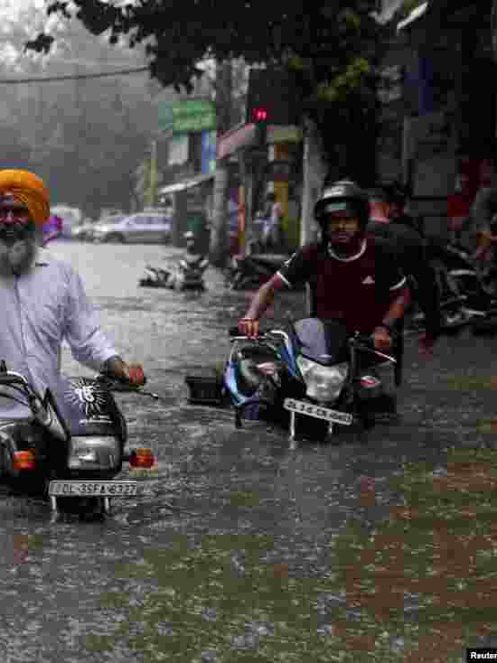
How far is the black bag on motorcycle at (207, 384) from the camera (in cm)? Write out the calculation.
Edge pixels: (185, 384), (223, 384)
Actual size ≈ 24.8 cm
Apparent size = 223 - 185 = 38 px
Focal length ≈ 1640 px
Distance = focal length × actual size / apparent size = 1640 × 24.8 / 38 = 1070.3 cm
